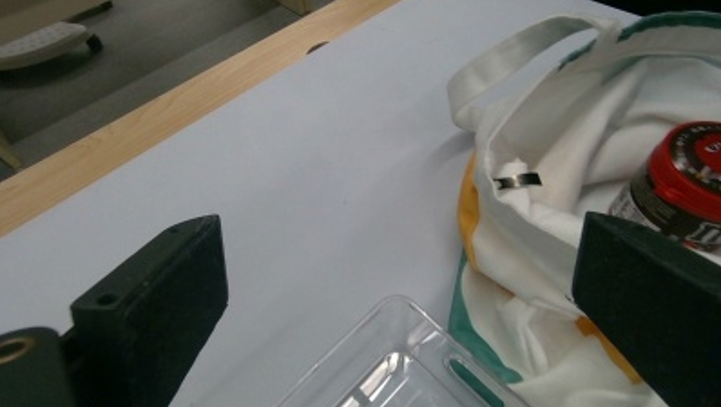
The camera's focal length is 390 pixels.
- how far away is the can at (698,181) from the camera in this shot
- ~212 mm.
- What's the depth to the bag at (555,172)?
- ~254 mm.
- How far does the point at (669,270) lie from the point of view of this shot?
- ~69 mm.
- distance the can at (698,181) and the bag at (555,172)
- ~71 mm.
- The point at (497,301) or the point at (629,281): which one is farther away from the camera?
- The point at (497,301).
